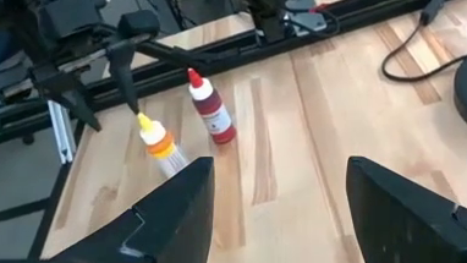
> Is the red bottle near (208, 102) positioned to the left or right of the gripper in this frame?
Left
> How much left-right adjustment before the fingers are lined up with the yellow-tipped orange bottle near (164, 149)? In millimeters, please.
Left 116mm
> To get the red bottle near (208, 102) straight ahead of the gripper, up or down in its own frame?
Down
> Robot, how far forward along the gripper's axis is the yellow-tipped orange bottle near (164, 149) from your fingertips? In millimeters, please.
336mm
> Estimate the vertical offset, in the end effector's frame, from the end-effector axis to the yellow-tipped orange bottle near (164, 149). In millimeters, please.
Down 158mm
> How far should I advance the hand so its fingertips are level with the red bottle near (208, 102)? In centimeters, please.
38.3cm
